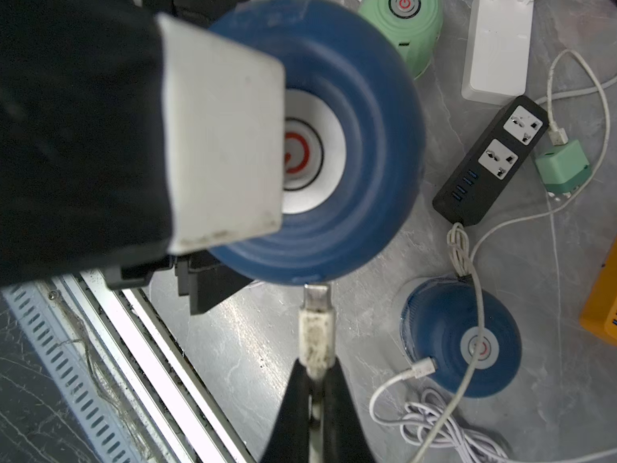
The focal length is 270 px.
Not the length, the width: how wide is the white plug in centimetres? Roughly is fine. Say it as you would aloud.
one centimetre
